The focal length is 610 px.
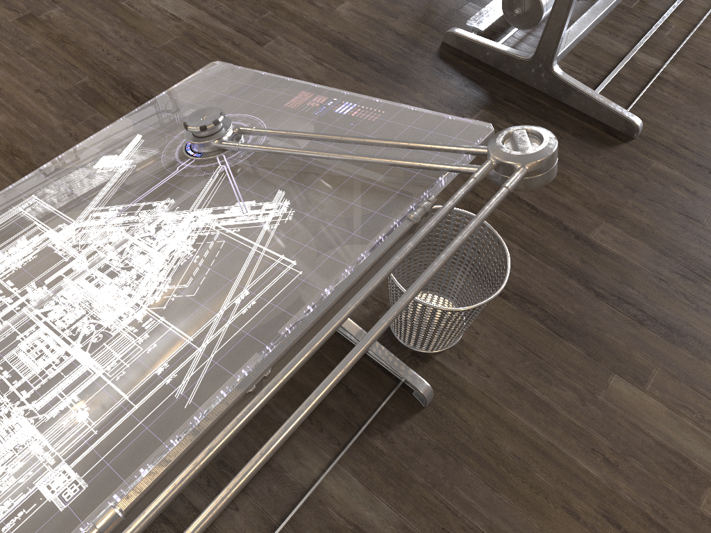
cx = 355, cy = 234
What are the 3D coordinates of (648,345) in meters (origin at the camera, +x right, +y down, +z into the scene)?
(0.94, 0.36, 1.98)

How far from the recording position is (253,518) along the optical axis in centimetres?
161

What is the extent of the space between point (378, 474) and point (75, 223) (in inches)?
40.4

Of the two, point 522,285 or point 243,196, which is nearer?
point 243,196

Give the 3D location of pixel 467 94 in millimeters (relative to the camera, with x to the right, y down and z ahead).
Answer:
(491, -615, 2694)

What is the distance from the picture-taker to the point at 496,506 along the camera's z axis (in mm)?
1657

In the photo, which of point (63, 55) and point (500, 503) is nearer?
point (500, 503)

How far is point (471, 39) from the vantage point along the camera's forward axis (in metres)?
2.80

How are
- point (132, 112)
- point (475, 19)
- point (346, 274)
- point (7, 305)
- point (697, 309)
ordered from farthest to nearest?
1. point (475, 19)
2. point (697, 309)
3. point (132, 112)
4. point (7, 305)
5. point (346, 274)

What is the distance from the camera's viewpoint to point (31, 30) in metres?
2.81

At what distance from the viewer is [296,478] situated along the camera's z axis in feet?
5.49

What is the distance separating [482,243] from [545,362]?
0.48 m

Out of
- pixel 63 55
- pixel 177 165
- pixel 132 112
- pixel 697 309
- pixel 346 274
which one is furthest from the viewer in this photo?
pixel 63 55

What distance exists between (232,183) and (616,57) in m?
2.34

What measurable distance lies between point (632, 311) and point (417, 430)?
86 centimetres

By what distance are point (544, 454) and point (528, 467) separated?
62 millimetres

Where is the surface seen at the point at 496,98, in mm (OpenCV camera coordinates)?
(617, -595, 2686)

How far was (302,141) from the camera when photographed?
1.33 metres

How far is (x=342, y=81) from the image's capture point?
270 centimetres

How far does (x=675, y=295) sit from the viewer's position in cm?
211

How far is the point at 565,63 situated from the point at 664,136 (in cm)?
57

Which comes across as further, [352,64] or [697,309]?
[352,64]

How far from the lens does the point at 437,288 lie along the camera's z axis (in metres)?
2.07
